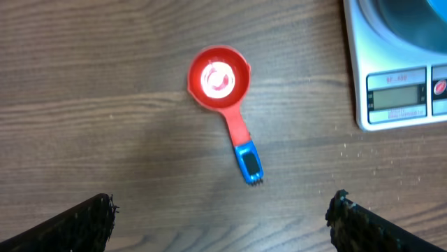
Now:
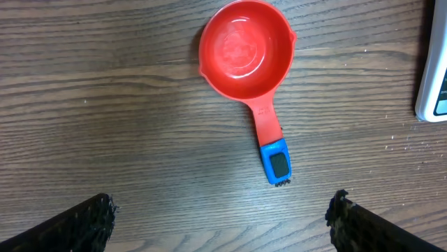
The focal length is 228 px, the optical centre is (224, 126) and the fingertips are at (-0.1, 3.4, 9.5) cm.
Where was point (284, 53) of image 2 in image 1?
[244, 77]
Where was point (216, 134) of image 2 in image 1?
[202, 141]
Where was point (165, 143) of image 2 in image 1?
[164, 148]
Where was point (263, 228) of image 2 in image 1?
[245, 228]
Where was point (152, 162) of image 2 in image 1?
[154, 163]
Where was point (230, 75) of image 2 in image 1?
[209, 93]
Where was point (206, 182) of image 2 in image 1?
[195, 182]
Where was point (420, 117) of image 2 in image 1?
[361, 128]
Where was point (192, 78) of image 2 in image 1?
[186, 100]
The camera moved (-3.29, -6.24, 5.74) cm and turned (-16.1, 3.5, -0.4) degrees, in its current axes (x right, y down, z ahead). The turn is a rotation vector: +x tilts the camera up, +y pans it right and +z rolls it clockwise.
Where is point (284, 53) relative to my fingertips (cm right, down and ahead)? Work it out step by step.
In image 1: (244, 77)
Lens distortion: small
With the camera's turn undone = (244, 77) rotated by (16.1, -3.5, 0.4) degrees = (232, 4)
Parallax in x = 232 - 284 = -52 px
Pixels from centre = 232 - 224 = 8 px
Depth = (focal length * move right - pixels from centre * move ahead) / parallax = (228 * (-3.29) - 8 * 5.74) / (-52) = (-750.12 - 45.92) / (-52) = -796.04 / (-52) = 15.3 cm
Right of the camera = (x - centre x) * depth / focal length = (284 - 224) * 15.3 / 228 = 4.0 cm
Down from the camera = (y - centre y) * depth / focal length = (53 - 126) * 15.3 / 228 = -4.9 cm
From the fingertips = (right, down, depth) - fingertips = (4.0, -4.9, 15.3) - (-0.1, 3.4, 9.5) = (4.1, -8.3, 5.8) cm
Between the fingers? no
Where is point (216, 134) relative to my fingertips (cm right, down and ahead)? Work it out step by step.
In image 1: (202, 141)
Lens distortion: small
With the camera's turn undone = (202, 141) rotated by (16.1, -3.5, 0.4) degrees = (187, 76)
Parallax in y = 76 - 134 = -58 px
Pixels from centre = 76 - 126 = -50 px
Depth = (focal length * move down - pixels from centre * move ahead) / parallax = (228 * (-6.24) - (-50) * 5.74) / (-58) = (-1422.72 - (-287)) / (-58) = -1135.72 / (-58) = 19.6 cm
Right of the camera = (x - centre x) * depth / focal length = (216 - 224) * 19.6 / 228 = -0.7 cm
Down from the camera = (y - centre y) * depth / focal length = (134 - 126) * 19.6 / 228 = 0.7 cm
From the fingertips = (right, down, depth) - fingertips = (-0.7, 0.7, 19.6) - (-0.1, 3.4, 9.5) = (-0.6, -2.7, 10.1) cm
Between the fingers? no
